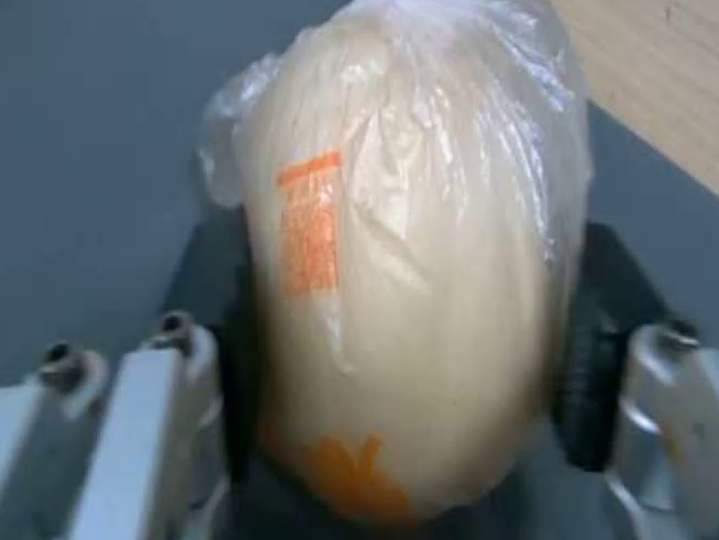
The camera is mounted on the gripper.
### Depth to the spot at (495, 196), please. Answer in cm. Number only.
8.8

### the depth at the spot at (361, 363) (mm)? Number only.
89

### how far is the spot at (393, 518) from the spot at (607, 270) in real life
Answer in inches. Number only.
2.0

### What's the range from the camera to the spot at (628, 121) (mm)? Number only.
218

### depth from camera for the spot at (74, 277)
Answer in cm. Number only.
12.9

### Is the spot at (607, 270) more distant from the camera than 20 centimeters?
No.

